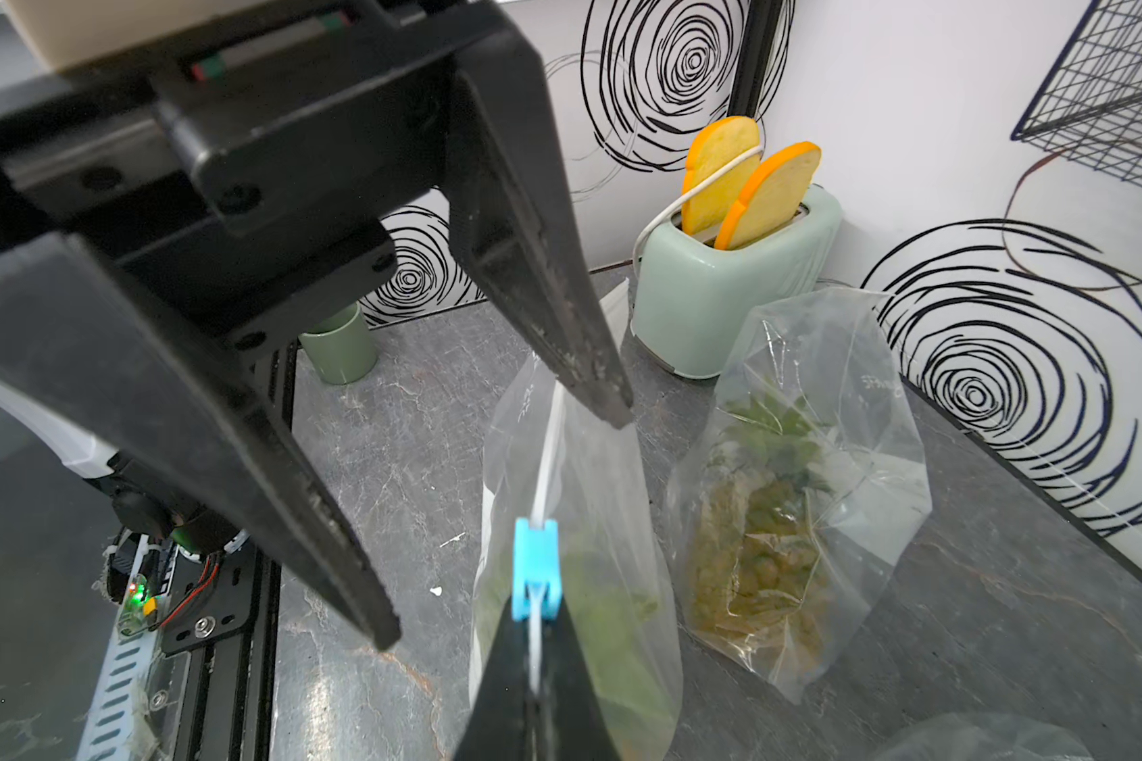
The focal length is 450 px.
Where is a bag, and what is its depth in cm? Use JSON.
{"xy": [800, 505], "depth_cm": 31.9}
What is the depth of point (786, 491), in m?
0.326
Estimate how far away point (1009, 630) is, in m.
0.361
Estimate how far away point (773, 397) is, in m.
0.357
